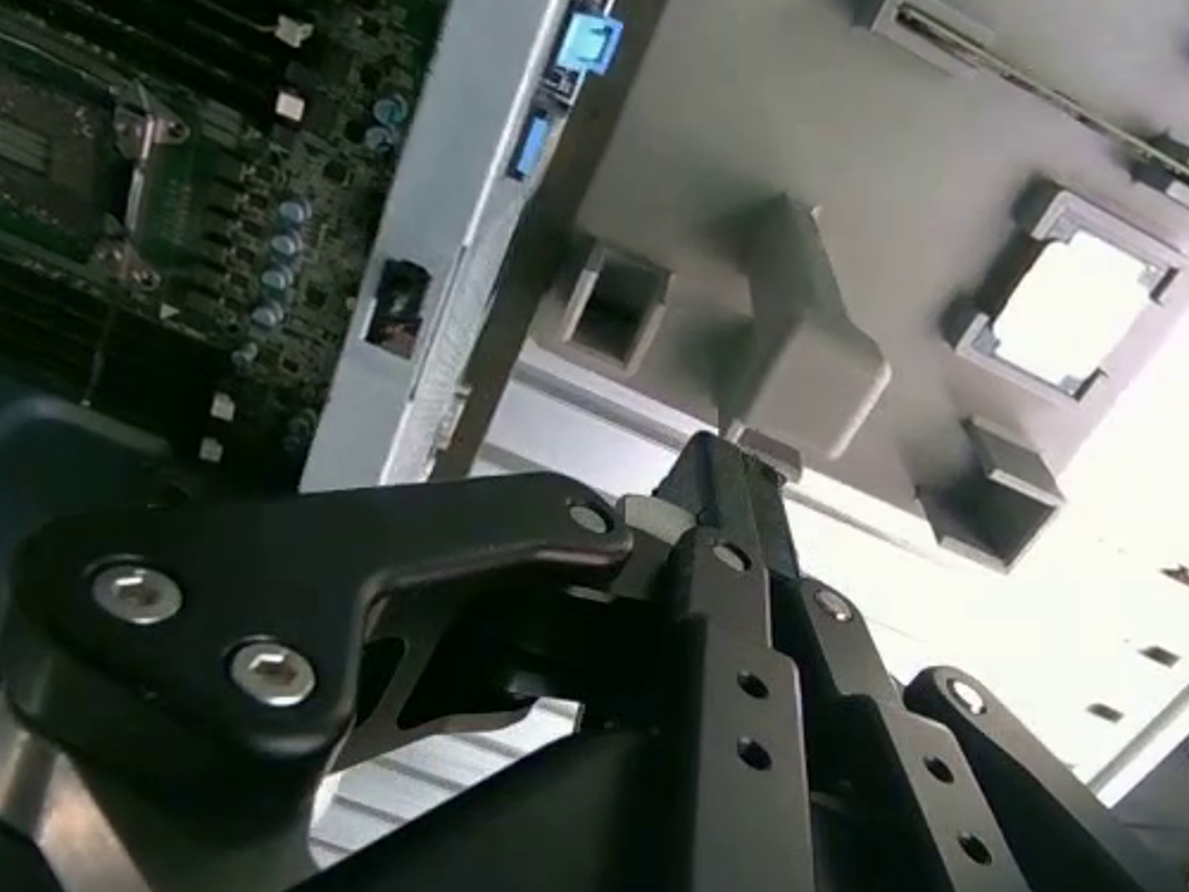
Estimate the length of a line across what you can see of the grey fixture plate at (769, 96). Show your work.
True size ≈ 21.5 cm
Opposite edges: (632, 94), (1097, 420)
Size in the image = √((1097 − 632)² + (420 − 94)²) = 568 px
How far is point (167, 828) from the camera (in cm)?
6.7
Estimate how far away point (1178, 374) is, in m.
0.364
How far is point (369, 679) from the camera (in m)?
0.096
